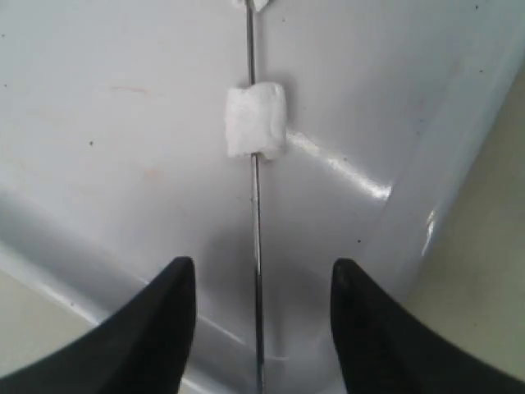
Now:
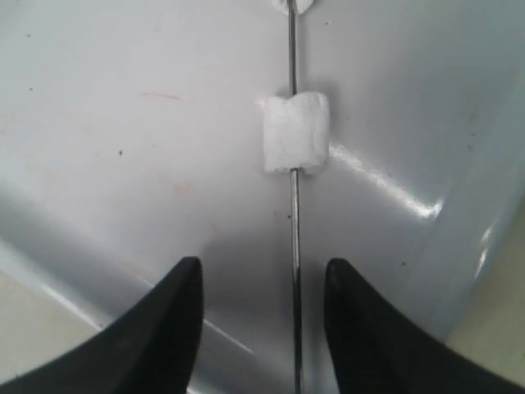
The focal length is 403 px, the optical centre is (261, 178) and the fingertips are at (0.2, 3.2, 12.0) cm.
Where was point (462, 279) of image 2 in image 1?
[410, 254]
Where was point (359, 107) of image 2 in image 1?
[315, 97]
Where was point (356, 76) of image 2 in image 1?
[311, 69]
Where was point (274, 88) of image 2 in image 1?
[234, 81]
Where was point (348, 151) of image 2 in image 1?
[306, 138]
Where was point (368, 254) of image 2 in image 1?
[327, 232]
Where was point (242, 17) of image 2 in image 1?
[203, 15]
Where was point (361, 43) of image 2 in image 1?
[315, 39]
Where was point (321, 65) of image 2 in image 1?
[278, 59]
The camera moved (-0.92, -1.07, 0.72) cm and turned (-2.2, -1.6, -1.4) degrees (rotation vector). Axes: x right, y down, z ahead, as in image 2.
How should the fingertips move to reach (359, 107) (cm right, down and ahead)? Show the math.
In image 1: (315, 97)
Lens distortion: small
Corrected for the turn = (315, 97) rotated by (2.2, 1.6, 1.4) degrees = (329, 82)
Parallax in x = 329 − 359 = -30 px
Pixels from centre = 329 − 261 = 68 px
Depth = (focal length × move right − pixels from centre × move ahead) ÷ parallax = (403 × (-0.92) − 68 × 0.72) ÷ (-30) = (-370.76 − 48.96) ÷ (-30) = -419.72 ÷ (-30) = 14.0 cm
Right of the camera = (x − centre x) × depth ÷ focal length = (359 − 261) × 14.0 ÷ 403 = 3.4 cm
Down from the camera = (y − centre y) × depth ÷ focal length = (107 − 178) × 14.0 ÷ 403 = -2.5 cm
Offset = (right, down, depth) − fingertips = (3.4, -2.5, 14.0) − (0.2, 3.2, 12.0) = (3.2, -5.7, 2.0) cm
Between the fingers? no
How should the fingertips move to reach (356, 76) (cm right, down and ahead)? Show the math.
In image 1: (311, 69)
Lens distortion: small
Corrected for the turn = (311, 69) rotated by (2.2, 1.6, 1.4) degrees = (326, 53)
Parallax in x = 326 − 356 = -30 px
Pixels from centre = 326 − 261 = 65 px
Depth = (focal length × move right − pixels from centre × move ahead) ÷ parallax = (403 × (-0.92) − 65 × 0.72) ÷ (-30) = (-370.76 − 46.8) ÷ (-30) = -417.56 ÷ (-30) = 13.9 cm
Right of the camera = (x − centre x) × depth ÷ focal length = (356 − 261) × 13.9 ÷ 403 = 3.3 cm
Down from the camera = (y − centre y) × depth ÷ focal length = (76 − 178) × 13.9 ÷ 403 = -3.5 cm
Offset = (right, down, depth) − fingertips = (3.3, -3.5, 13.9) − (0.2, 3.2, 12.0) = (3.1, -6.7, 1.9) cm
Between the fingers? no
